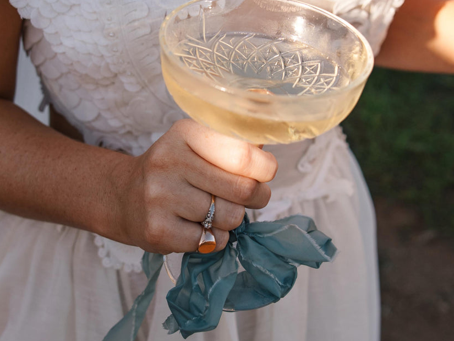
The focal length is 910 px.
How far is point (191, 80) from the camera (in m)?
0.401
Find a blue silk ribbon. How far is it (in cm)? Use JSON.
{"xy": [222, 282], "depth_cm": 46.7}
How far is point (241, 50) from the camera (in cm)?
46.9
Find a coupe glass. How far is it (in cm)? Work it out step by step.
Pixel: (263, 65)
Edge pixels: (162, 52), (365, 81)
Span in pixels = √((365 − 162)² + (81 − 52)²) = 205 px
True span ≈ 10.2 cm
Depth = focal length × true span / span in pixels = 910 × 10.2 / 205 = 45.3 cm
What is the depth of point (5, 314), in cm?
58.2
